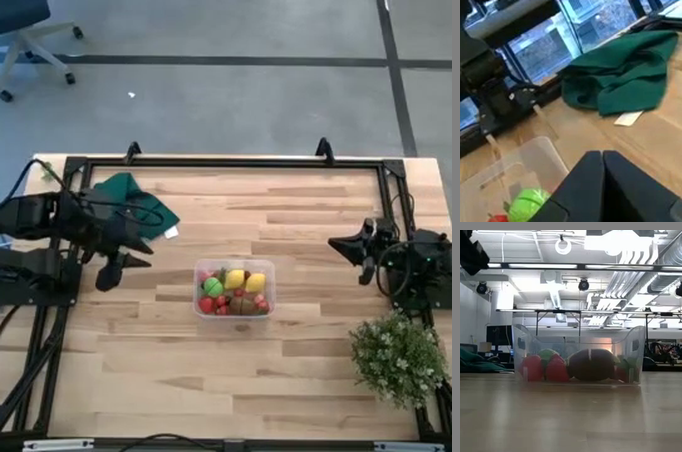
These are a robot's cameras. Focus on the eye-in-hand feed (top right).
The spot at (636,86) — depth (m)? 0.615
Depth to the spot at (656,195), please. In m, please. 0.077
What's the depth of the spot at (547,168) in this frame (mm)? 494
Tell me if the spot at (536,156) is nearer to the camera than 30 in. Yep
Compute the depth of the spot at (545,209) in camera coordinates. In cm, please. 7.1
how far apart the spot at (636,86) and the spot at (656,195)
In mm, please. 548
